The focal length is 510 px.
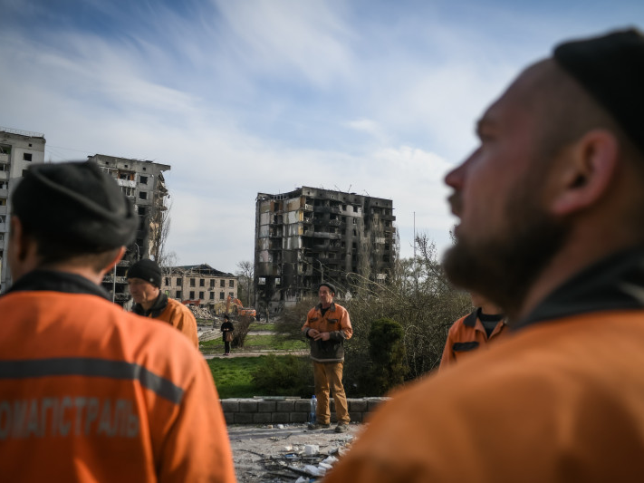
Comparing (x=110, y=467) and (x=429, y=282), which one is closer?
(x=110, y=467)

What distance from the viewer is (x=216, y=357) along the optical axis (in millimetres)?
22590

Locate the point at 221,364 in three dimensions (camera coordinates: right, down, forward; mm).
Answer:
(-3855, 4738, 19708)

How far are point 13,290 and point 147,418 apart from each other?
2.19 ft

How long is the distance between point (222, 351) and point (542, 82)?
26.8m

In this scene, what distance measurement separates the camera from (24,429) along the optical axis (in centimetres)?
164

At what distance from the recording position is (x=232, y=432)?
931cm

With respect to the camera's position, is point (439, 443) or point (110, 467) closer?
point (439, 443)

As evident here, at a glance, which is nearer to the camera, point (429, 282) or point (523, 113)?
point (523, 113)

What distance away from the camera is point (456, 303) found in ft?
43.9

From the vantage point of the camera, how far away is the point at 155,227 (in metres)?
58.0

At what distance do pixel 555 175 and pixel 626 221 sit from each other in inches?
5.4

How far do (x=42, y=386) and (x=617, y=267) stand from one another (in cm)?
168

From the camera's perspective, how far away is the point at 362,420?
10106mm

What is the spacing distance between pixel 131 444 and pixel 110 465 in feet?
0.28

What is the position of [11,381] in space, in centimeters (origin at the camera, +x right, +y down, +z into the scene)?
(-100, 45, 167)

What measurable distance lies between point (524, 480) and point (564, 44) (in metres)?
0.78

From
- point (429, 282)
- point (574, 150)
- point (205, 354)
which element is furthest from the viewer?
point (205, 354)

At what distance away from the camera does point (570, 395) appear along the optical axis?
2.12ft

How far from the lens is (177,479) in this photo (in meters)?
1.77

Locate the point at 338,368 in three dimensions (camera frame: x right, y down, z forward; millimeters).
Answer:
(316, 2435, 9776)

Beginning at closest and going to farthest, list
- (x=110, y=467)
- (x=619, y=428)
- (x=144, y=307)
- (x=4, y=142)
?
(x=619, y=428) → (x=110, y=467) → (x=144, y=307) → (x=4, y=142)

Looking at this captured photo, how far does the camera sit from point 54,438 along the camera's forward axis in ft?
5.40
